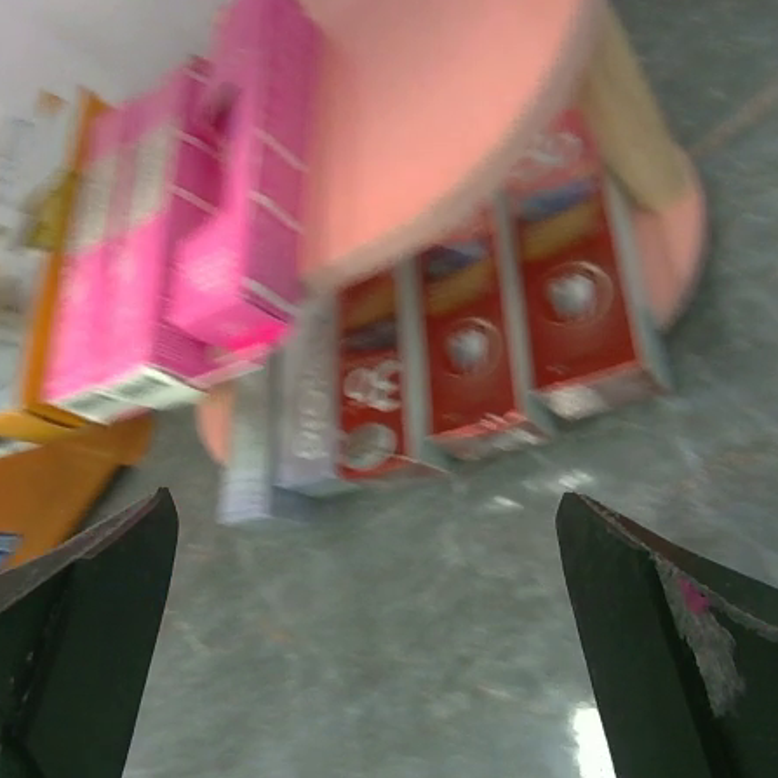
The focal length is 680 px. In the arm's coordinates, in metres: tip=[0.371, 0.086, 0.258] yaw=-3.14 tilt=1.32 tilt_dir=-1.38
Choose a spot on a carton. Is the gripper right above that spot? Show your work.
Carton: pixel (241, 289)
Going straight down, the gripper lands at: (668, 614)
Gap right in the picture: about -0.071 m
Gap up in the picture: about 0.098 m
Picture right, in the arm's axes = (cos(yaw), sin(yaw)) = (cos(-3.14), sin(-3.14)) = (-1.000, -0.002)
Picture up, in the arm's axes = (-sin(yaw), cos(yaw)) = (0.002, -1.000)
Move = gap right * picture right + gap up * picture up = -0.071 * (-1.000, -0.002) + 0.098 * (0.002, -1.000) = (0.071, -0.098) m
New position = tip + move = (0.371, 0.086) + (0.071, -0.098) = (0.442, -0.012) m
Distance to move = sqrt(0.071^2 + (-0.098)^2) = 0.121 m
Lined up (within 0.02 m)? 0.121 >= 0.02, so no
